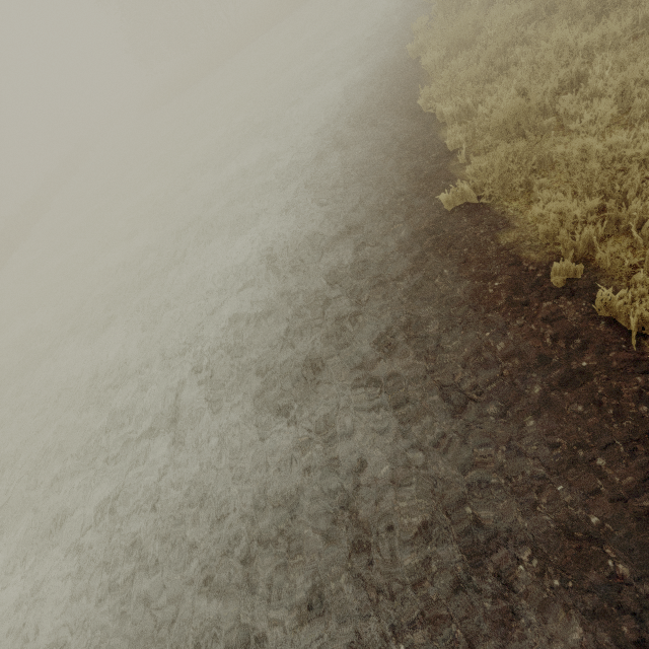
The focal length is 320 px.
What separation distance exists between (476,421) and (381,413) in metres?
0.98

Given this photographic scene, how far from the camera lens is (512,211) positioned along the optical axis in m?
4.28

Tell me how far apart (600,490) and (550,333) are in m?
1.42

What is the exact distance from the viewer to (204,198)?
1102 centimetres

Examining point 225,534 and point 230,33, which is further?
point 230,33

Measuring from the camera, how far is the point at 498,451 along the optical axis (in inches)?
116

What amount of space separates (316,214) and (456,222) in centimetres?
304

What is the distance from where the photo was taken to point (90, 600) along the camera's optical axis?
169 inches

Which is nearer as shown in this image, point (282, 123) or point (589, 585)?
point (589, 585)

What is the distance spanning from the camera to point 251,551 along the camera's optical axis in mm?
3584

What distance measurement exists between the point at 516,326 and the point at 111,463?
6.62 meters

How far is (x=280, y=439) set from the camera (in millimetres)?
4184

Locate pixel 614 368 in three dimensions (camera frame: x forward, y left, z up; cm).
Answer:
(284, -254, -39)

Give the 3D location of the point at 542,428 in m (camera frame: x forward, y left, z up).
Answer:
(2.87, -1.93, -0.92)

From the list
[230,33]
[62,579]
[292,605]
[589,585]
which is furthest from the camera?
[230,33]

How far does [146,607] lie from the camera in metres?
3.84

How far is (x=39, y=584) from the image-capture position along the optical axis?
491 cm

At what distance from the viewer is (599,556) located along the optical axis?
7.57 feet

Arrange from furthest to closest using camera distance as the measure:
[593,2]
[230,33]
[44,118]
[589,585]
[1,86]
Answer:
1. [1,86]
2. [44,118]
3. [230,33]
4. [593,2]
5. [589,585]

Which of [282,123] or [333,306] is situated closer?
[333,306]

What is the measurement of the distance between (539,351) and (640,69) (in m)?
3.91

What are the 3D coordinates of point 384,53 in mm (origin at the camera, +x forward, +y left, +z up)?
(9883, -1838, 8261)
